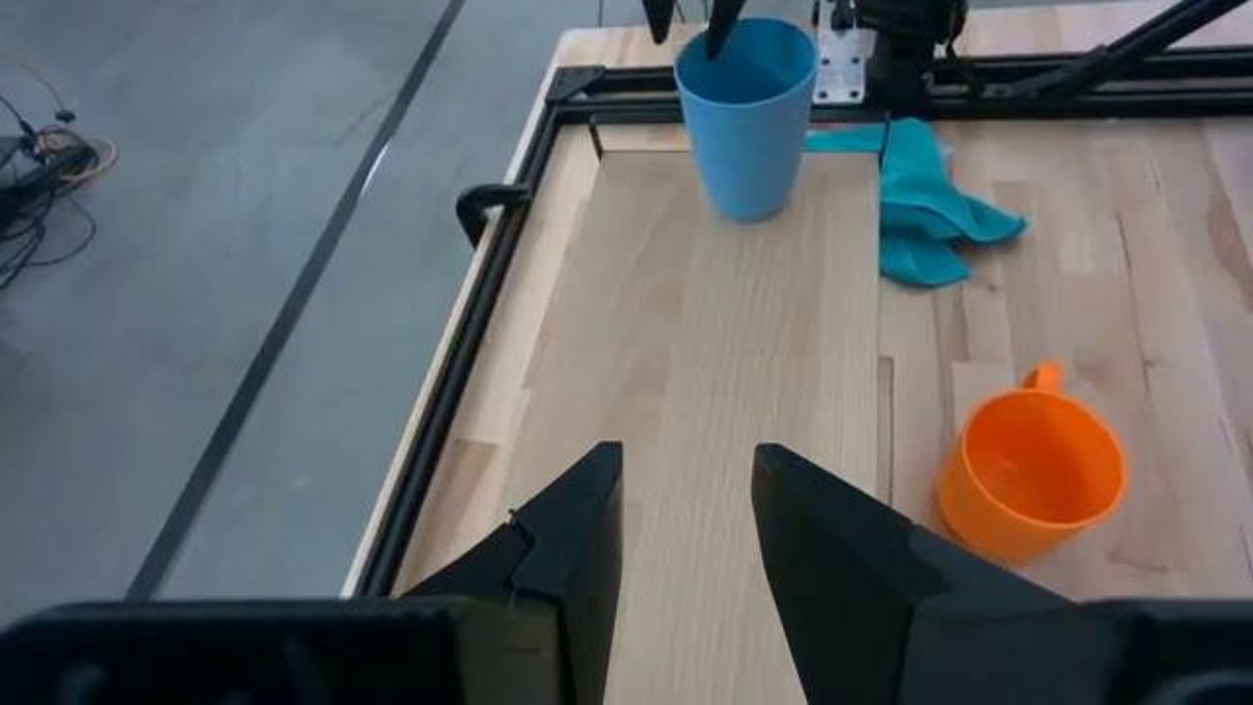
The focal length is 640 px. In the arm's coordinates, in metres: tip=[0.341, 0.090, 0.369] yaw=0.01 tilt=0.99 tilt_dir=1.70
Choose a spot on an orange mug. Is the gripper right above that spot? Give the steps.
Orange mug: at (1032, 478)
Where the gripper would land: (746, 684)
Gap right in the image ≈ 0.200 m
Gap up in the image ≈ 0.136 m
Image right, in the arm's axes = (cos(yaw), sin(yaw)) = (cos(0.01), sin(0.01)) = (1.000, 0.010)
Image up, in the arm's axes = (-sin(yaw), cos(yaw)) = (-0.010, 1.000)
Move = gap right * image right + gap up * image up = 0.200 * (1.000, 0.010) + 0.136 * (-0.010, 1.000) = (0.199, 0.138) m
Goal = tip + move = (0.341, 0.090) + (0.199, 0.138) = (0.540, 0.228) m
Distance to move = sqrt(0.199^2 + 0.138^2) = 0.242 m
Lined up (within 0.02 m)? 0.242 >= 0.02, so no
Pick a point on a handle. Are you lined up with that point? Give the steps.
Handle: at (1046, 378)
Where the gripper would land: (746, 684)
Gap right in the image ≈ 0.206 m
Gap up in the image ≈ 0.176 m
Image right, in the arm's axes = (cos(yaw), sin(yaw)) = (cos(0.01), sin(0.01)) = (1.000, 0.010)
Image up, in the arm's axes = (-sin(yaw), cos(yaw)) = (-0.010, 1.000)
Move = gap right * image right + gap up * image up = 0.206 * (1.000, 0.010) + 0.176 * (-0.010, 1.000) = (0.204, 0.178) m
Goal = tip + move = (0.341, 0.090) + (0.204, 0.178) = (0.545, 0.268) m
Distance to move = sqrt(0.204^2 + 0.178^2) = 0.271 m
Lined up (within 0.02 m)? 0.271 >= 0.02, so no
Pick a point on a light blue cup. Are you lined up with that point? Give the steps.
Light blue cup: at (750, 77)
Where the gripper would land: (746, 684)
Gap right in the image ≈ 0.041 m
Gap up in the image ≈ 0.316 m
Image right, in the arm's axes = (cos(yaw), sin(yaw)) = (cos(0.01), sin(0.01)) = (1.000, 0.010)
Image up, in the arm's axes = (-sin(yaw), cos(yaw)) = (-0.010, 1.000)
Move = gap right * image right + gap up * image up = 0.041 * (1.000, 0.010) + 0.316 * (-0.010, 1.000) = (0.038, 0.316) m
Goal = tip + move = (0.341, 0.090) + (0.038, 0.316) = (0.379, 0.406) m
Distance to move = sqrt(0.038^2 + 0.316^2) = 0.318 m
Lined up (within 0.02 m)? 0.318 >= 0.02, so no
